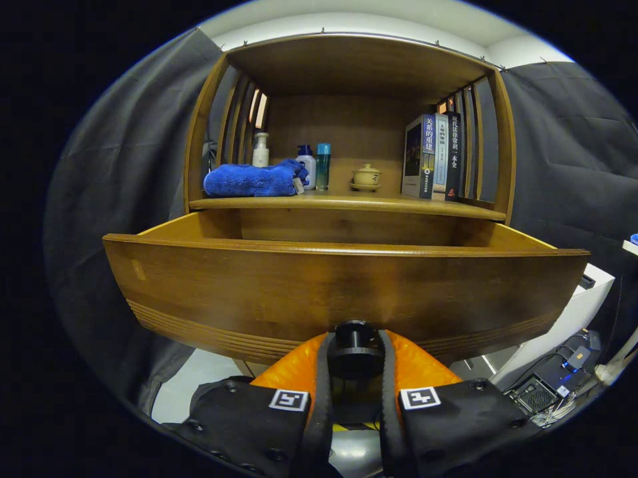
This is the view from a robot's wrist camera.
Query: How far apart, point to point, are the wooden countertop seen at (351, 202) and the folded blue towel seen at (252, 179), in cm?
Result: 17.8 centimeters
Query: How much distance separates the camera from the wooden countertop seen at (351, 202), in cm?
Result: 31.1 centimeters
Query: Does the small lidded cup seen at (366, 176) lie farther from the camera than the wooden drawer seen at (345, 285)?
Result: Yep
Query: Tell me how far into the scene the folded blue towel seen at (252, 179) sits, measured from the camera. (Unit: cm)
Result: 35.1 centimeters
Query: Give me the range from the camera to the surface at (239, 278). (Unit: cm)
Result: 15.5 centimeters
